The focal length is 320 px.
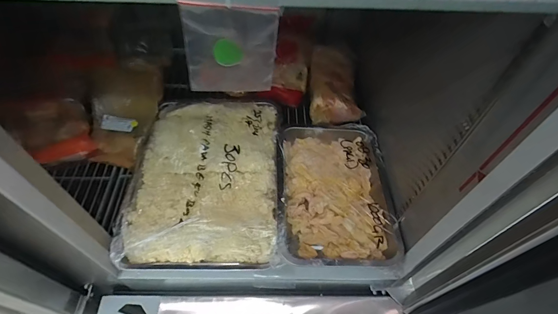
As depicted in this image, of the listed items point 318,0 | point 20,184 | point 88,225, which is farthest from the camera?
point 88,225

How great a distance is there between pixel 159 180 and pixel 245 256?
222 millimetres

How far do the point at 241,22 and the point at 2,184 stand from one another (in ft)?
0.920

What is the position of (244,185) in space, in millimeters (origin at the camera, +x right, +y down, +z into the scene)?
(-65, 55, 604)

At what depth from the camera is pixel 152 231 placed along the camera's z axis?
0.545m

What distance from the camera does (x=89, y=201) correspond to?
0.625 metres

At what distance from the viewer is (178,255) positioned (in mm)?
517

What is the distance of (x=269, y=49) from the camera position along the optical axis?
0.852 feet

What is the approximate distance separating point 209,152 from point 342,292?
0.366 m

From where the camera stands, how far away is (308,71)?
2.574 feet

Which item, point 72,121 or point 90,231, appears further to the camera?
point 72,121

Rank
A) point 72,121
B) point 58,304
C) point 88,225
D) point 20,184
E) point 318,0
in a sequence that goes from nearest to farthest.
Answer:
point 318,0
point 20,184
point 88,225
point 58,304
point 72,121

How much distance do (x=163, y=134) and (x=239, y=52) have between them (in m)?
0.427

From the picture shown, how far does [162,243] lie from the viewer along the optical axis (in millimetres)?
524

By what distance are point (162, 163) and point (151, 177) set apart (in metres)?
0.033

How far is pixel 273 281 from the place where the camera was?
0.557 m

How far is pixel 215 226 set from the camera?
53.0 centimetres

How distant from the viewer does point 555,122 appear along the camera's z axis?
25.2 centimetres

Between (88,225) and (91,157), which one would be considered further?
(91,157)

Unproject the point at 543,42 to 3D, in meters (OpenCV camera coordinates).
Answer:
(0.215, -0.093, 0.258)

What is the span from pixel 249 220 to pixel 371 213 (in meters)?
0.218

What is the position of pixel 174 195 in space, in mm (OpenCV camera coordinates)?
(-196, 71, 593)

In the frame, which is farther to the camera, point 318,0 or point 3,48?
point 3,48
